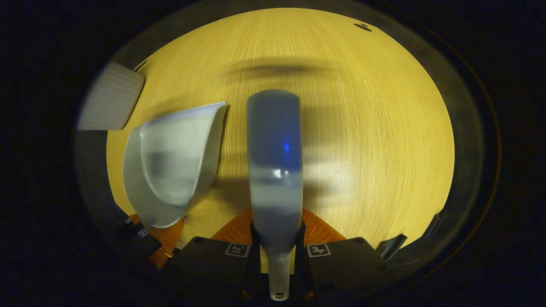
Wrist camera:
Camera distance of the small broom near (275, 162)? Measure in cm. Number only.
7.9

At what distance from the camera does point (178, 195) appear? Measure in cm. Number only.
15.4

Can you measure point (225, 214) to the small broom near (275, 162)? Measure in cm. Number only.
12.5

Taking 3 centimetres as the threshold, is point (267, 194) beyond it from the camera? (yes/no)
Yes

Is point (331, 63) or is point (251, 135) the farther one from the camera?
point (331, 63)

